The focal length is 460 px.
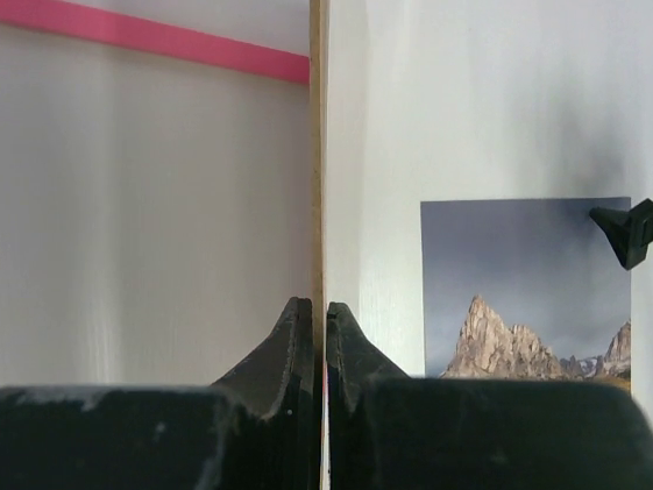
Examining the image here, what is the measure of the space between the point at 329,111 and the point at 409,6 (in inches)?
5.26

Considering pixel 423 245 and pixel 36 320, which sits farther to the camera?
pixel 423 245

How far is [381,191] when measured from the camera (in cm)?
42.1

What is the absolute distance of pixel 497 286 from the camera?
473 millimetres

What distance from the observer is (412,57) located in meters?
0.431

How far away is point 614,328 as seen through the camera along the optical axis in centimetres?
54.1

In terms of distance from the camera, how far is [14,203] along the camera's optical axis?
0.314 meters

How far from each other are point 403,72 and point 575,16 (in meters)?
0.241

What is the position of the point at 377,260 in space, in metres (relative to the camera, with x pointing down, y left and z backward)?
(0.014, -0.047, -0.421)

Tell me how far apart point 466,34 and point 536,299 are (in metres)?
0.286

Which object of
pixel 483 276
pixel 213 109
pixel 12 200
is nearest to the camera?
pixel 12 200

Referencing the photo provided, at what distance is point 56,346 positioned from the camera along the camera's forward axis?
0.326m

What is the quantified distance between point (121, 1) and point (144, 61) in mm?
44

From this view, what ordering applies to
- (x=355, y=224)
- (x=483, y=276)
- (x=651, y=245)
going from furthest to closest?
1. (x=651, y=245)
2. (x=483, y=276)
3. (x=355, y=224)

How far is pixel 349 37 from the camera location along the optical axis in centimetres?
40.7

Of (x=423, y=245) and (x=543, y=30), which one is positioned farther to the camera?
(x=543, y=30)

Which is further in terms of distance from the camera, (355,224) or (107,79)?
(355,224)

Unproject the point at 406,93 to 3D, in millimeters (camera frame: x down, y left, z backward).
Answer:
(-141, -75, -429)

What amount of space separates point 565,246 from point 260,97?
0.368 m

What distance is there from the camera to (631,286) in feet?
1.805

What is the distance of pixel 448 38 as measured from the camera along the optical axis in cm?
44.6

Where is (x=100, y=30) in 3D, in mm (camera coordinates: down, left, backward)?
(-155, 163, -331)

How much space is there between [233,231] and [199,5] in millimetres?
177
